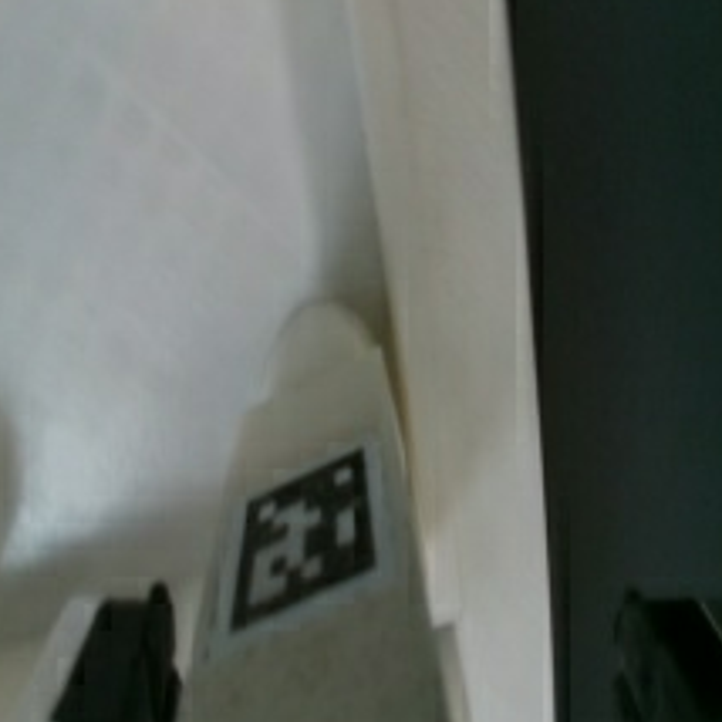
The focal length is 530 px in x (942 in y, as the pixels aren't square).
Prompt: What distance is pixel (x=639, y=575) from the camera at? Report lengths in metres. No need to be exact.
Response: roughly 0.16 m

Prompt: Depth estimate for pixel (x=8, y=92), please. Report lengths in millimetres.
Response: roughly 116 mm

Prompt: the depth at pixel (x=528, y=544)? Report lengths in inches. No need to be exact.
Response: roughly 5 in

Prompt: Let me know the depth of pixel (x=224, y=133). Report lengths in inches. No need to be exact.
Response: roughly 5 in

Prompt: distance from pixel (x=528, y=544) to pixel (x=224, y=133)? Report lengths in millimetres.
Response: roughly 86 mm

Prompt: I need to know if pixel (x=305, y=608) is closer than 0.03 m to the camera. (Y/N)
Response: N

